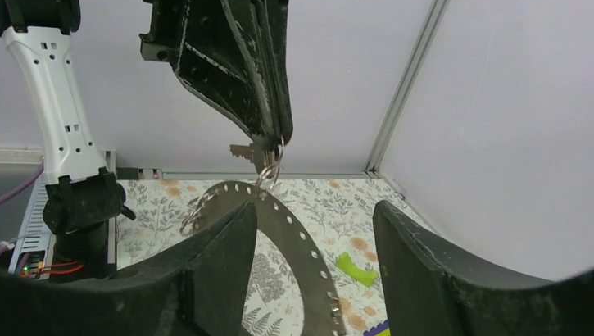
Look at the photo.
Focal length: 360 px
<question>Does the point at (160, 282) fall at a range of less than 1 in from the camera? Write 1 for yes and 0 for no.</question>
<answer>0</answer>
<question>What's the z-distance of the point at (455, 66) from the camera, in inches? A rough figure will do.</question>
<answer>Around 34 in.</answer>
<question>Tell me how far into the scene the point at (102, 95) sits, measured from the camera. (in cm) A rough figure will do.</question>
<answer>Around 74 cm.</answer>
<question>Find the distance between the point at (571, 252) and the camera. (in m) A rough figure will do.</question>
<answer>Around 0.63 m.</answer>
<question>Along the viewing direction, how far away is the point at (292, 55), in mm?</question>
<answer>Around 838 mm.</answer>
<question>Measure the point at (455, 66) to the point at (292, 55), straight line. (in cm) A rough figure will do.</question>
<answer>Around 41 cm.</answer>
